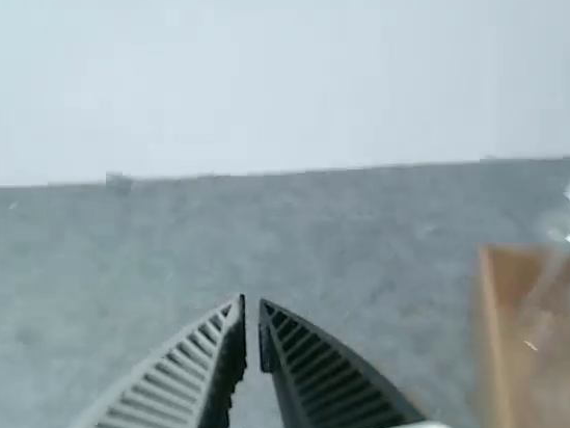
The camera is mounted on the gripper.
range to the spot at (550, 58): 45.2 centimetres
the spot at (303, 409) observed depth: 8.7 centimetres
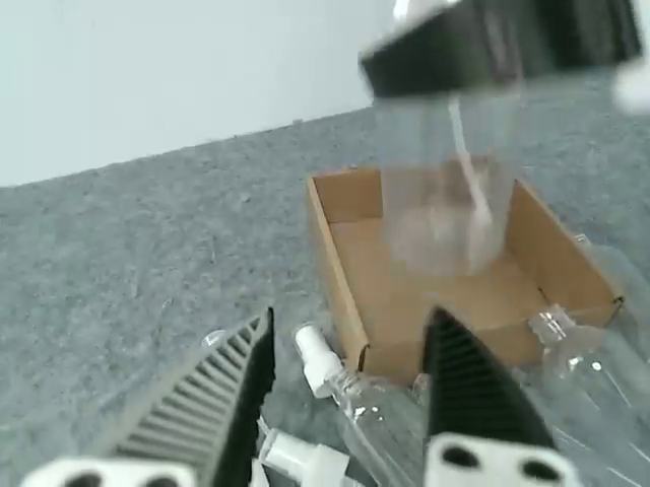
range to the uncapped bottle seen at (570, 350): 26.0 centimetres
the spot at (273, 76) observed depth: 52.4 centimetres
